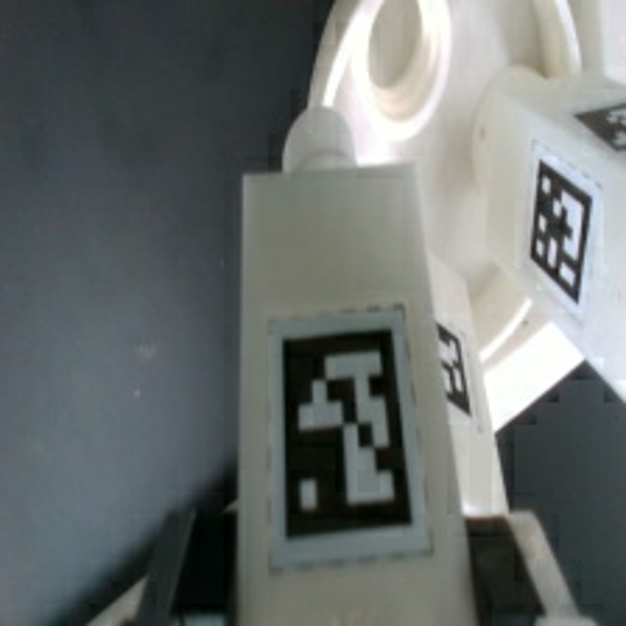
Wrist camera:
From where the picture was taken, the spot at pixel (526,493) is about 260 mm away.
In terms of distance to the camera, between the spot at pixel (230,272) and the spot at pixel (197,46) the larger belongs to the spot at pixel (230,272).
From the viewpoint of this photo, the spot at pixel (141,331) is 202 mm away.
From the viewpoint of this photo, the spot at pixel (104,420) is 214 mm away.
From where the picture was taken, the spot at pixel (593,138) is about 129 mm away.
The estimated distance from the spot at pixel (197,46) to the spot at pixel (610,166) is 140 mm.
